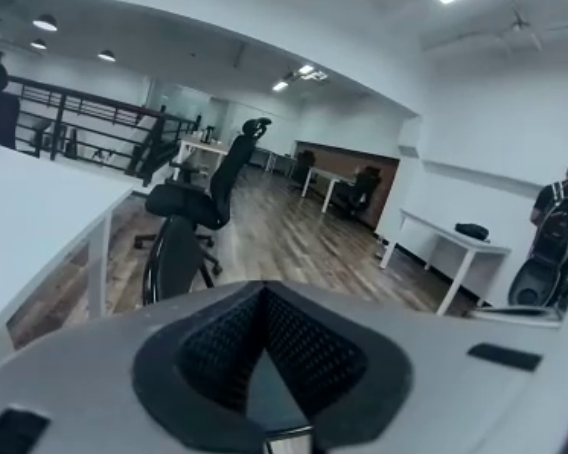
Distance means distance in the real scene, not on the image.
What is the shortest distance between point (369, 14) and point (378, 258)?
11.299 ft

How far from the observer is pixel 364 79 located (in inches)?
106.17

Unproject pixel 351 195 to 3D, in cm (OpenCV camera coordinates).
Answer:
(126.4, -55.4, 426.2)

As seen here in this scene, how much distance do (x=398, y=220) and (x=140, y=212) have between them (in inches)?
143.16

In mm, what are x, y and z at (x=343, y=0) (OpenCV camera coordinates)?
(904, -2945, 2104)

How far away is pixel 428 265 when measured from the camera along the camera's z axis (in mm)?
3209

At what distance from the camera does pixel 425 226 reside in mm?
2384

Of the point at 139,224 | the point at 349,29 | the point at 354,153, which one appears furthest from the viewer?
the point at 354,153

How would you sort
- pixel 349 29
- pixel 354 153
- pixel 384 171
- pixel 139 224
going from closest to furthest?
pixel 139 224, pixel 349 29, pixel 384 171, pixel 354 153

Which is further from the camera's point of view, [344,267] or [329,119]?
[329,119]

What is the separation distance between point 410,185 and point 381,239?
1.027 meters

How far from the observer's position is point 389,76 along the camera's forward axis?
277.9cm

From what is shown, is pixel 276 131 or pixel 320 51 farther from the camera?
pixel 276 131

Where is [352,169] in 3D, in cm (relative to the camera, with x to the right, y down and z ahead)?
(151.6, -119.9, 484.8)

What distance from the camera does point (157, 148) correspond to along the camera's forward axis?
96.44 inches

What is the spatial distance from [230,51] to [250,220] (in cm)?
370.8

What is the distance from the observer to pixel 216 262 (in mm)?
1725

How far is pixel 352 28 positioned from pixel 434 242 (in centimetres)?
327.7

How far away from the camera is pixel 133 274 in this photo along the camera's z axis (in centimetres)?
134.5

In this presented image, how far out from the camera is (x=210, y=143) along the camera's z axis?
323.7 cm

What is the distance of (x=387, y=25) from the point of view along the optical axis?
94.82 inches

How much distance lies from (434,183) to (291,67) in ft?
12.566

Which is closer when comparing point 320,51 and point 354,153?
point 320,51
